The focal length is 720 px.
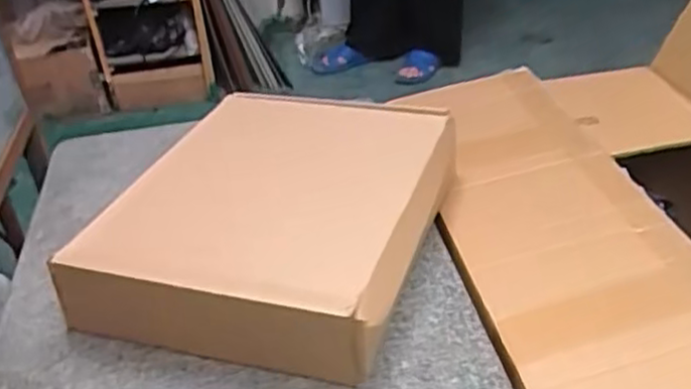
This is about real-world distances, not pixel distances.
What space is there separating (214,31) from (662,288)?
5.495 ft

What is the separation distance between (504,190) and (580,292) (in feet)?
0.55

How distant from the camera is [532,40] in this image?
87.24 inches

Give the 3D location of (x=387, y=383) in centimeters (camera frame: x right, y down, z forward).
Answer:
(3.3, 14.9, 56.4)

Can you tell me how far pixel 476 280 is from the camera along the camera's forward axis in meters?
0.66

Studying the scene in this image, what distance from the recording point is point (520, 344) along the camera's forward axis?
583mm

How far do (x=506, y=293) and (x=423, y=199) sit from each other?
0.371 feet

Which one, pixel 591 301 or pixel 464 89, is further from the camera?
pixel 464 89

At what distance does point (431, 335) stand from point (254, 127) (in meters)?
0.30

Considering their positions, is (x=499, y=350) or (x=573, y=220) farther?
(x=573, y=220)

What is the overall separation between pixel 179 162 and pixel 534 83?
47.7cm

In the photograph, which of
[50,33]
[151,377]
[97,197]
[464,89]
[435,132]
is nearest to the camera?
[151,377]

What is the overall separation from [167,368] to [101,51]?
157.0cm

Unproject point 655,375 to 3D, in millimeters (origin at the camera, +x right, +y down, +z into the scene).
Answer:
(233, 136, 525)

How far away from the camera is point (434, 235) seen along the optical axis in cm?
70.8

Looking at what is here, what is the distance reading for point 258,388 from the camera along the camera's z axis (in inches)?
22.54

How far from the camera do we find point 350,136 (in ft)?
2.53

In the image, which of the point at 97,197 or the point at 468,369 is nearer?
the point at 468,369

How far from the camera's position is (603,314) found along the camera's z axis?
0.59m

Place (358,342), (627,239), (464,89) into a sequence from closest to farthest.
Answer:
1. (358,342)
2. (627,239)
3. (464,89)

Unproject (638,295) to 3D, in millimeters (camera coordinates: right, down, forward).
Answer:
(249, 86, 595)

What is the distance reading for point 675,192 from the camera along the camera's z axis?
35.97 inches

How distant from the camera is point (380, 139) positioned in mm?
757
